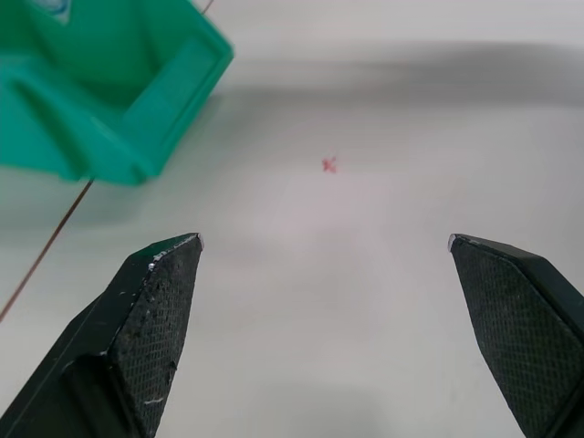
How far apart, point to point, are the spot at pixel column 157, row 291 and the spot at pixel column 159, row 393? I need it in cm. Roughly 2.0cm in a straight line.
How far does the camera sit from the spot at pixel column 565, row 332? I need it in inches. The spot at pixel column 565, row 332 sits about 2.4in away.
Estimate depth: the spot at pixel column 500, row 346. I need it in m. It's 0.078m away.
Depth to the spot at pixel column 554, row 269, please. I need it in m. The camera is 0.071m from the spot at pixel column 554, row 269.
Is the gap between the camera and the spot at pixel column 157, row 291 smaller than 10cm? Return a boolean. True
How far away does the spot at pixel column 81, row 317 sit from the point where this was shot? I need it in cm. It's about 6.2cm away.
